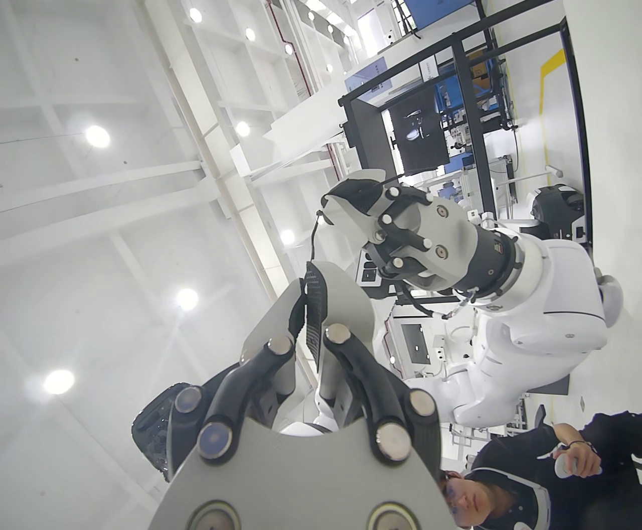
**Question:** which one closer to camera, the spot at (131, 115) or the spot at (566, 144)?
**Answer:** spot at (566, 144)

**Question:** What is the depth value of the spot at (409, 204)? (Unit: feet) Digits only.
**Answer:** 0.5

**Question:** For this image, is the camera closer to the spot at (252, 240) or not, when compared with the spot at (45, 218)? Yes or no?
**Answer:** No.

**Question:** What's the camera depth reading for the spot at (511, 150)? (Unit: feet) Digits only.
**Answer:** 9.6

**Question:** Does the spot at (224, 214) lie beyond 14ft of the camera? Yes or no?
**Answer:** No.

